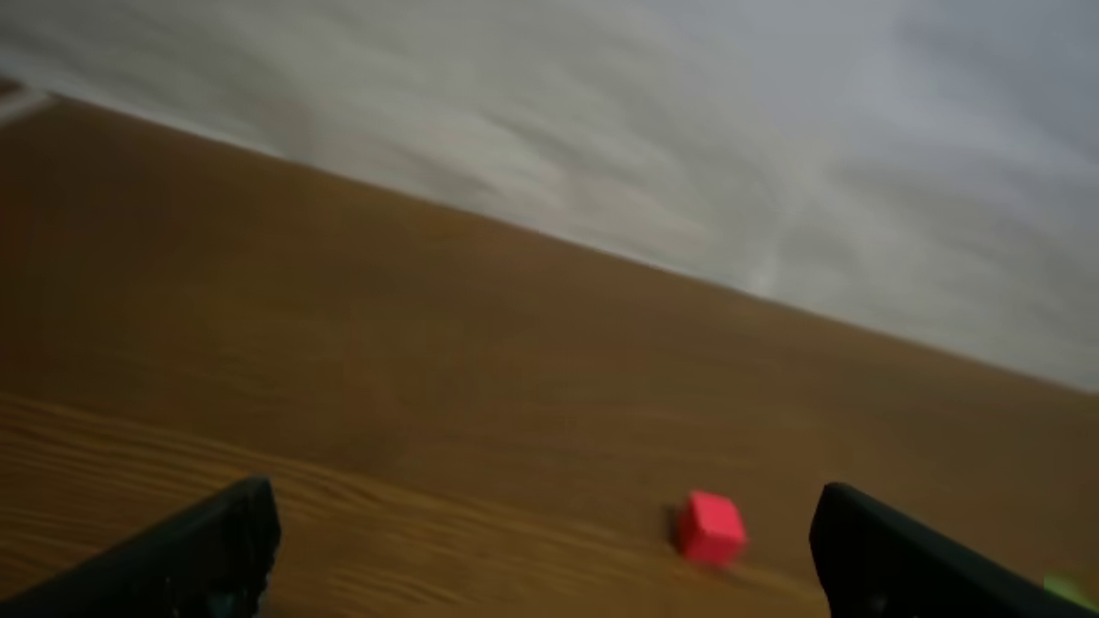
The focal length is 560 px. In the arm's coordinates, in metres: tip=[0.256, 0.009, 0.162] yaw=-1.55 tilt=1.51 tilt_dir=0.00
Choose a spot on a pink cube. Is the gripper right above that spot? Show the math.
Pink cube: pixel (710, 527)
Where the gripper would land: below the image
Offset right in the image ≈ 0.134 m
Offset up in the image ≈ 0.140 m
Image right, in the arm's axes = (cos(yaw), sin(yaw)) = (cos(-1.55), sin(-1.55)) = (0.021, -1.000)
Image up, in the arm's axes = (-sin(yaw), cos(yaw)) = (1.000, 0.021)
Move = offset right × image right + offset up × image up = 0.134 × (0.021, -1.000) + 0.140 × (1.000, 0.021) = (0.143, -0.131) m
New position = tip + move = (0.256, 0.009) + (0.143, -0.131) = (0.399, -0.122) m
Length of the move = √(0.143² + (-0.131)²) = 0.194 m
Lined up (within 0.02 m)? 0.194 ≥ 0.02, so no
